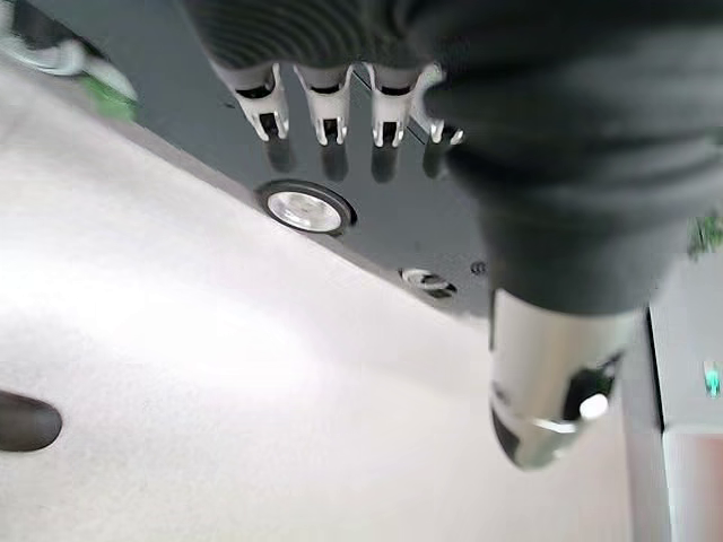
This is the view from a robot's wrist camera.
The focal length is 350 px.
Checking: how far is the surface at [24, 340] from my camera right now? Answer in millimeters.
Measured from the camera, the surface at [24, 340] is 383 millimeters away.
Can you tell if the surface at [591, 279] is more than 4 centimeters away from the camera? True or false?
true
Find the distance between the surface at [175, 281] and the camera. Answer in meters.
The z-distance from the camera to the surface at [175, 281] is 0.501 meters.
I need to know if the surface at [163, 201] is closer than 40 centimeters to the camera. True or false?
false
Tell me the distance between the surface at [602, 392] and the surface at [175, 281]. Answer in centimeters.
The real-world distance between the surface at [602, 392] and the surface at [175, 281] is approximately 53.6 centimeters.
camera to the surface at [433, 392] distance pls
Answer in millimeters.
In this image, the depth of the surface at [433, 392] is roughly 810 millimeters.
